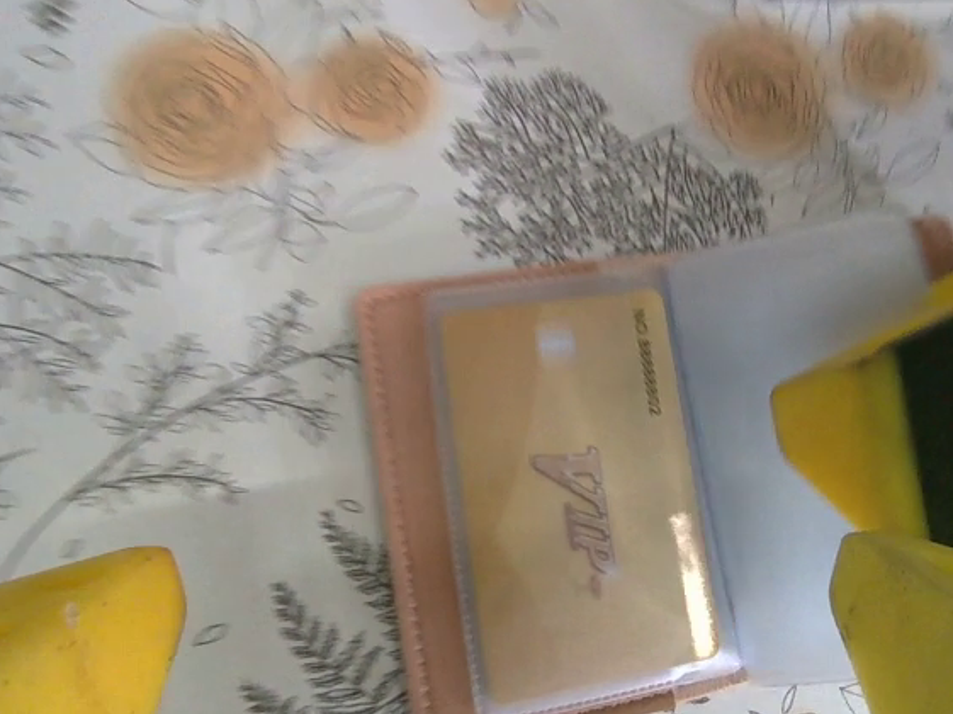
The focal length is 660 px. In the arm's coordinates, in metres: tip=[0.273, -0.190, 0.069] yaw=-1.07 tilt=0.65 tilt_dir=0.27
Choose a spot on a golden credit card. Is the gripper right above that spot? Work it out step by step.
Golden credit card: at (573, 483)
Going straight down, the gripper lands at: (460, 528)
Gap right in the picture: about 0.027 m
Gap up in the picture: about 0.009 m
Picture right, in the arm's axes = (cos(yaw), sin(yaw)) = (cos(-1.07), sin(-1.07)) = (0.480, -0.877)
Picture up, in the arm's axes = (-sin(yaw), cos(yaw)) = (0.877, 0.480)
Move = gap right * picture right + gap up * picture up = 0.027 * (0.480, -0.877) + 0.009 * (0.877, 0.480) = (0.021, -0.019) m
Target = tip + move = (0.273, -0.190) + (0.021, -0.019) = (0.294, -0.209) m
Length of the move = sqrt(0.021^2 + (-0.019)^2) = 0.028 m
Lined up (within 0.02 m)? 0.028 >= 0.02, so no
